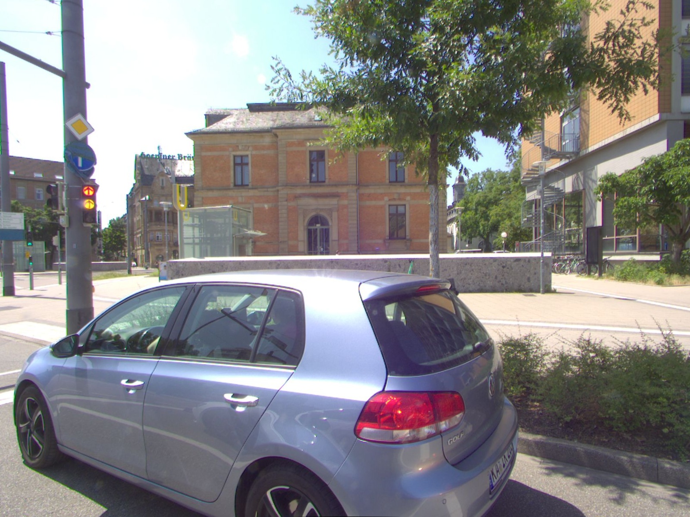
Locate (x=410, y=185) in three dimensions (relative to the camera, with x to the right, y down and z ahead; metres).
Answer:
(5.06, -5.41, 32.95)

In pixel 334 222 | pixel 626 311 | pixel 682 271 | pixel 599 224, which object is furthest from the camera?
pixel 334 222

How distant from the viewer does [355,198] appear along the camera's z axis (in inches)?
1281

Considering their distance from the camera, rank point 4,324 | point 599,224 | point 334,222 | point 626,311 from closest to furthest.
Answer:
1. point 626,311
2. point 4,324
3. point 599,224
4. point 334,222

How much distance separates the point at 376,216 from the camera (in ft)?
109

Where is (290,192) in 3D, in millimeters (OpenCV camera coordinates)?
(-4260, -4868, 32833)

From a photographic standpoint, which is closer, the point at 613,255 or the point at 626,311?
the point at 626,311

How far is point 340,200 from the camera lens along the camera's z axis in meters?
32.6

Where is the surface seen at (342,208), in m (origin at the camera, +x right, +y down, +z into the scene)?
(-0.24, -3.71, 32.66)

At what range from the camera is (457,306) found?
8.92 feet

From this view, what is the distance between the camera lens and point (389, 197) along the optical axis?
3323 cm

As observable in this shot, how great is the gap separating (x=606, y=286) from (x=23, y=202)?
3530 inches

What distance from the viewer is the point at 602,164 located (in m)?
26.2

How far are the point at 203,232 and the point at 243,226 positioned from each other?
234 centimetres

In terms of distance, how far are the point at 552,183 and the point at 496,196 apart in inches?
1883

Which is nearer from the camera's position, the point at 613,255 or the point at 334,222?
the point at 613,255

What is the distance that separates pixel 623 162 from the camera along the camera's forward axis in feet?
78.9

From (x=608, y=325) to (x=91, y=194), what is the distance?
429 inches

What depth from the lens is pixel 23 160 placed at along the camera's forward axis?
77955mm

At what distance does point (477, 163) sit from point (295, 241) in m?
27.9

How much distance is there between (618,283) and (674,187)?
14.4ft

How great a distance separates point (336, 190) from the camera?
32639 mm
